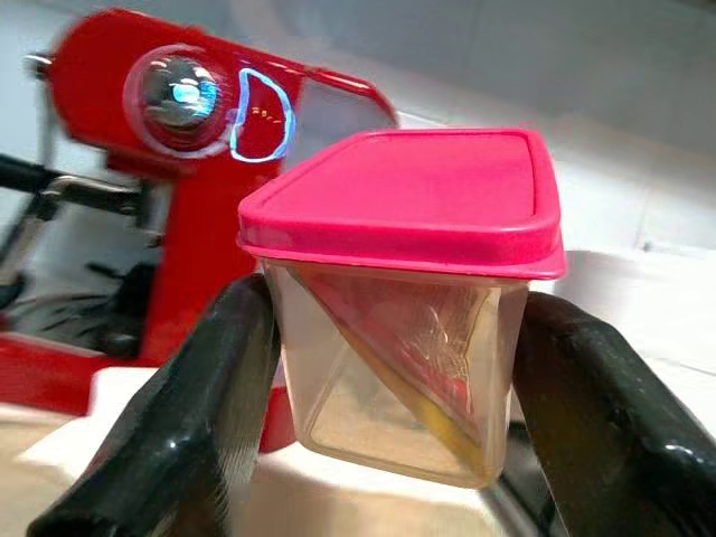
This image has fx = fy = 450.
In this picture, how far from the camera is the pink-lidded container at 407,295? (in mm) 87mm
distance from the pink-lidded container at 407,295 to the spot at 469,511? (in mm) 294mm
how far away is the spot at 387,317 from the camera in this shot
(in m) 0.092m
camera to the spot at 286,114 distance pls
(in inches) 12.2in
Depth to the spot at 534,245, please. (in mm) 71mm
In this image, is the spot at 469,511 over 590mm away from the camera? no
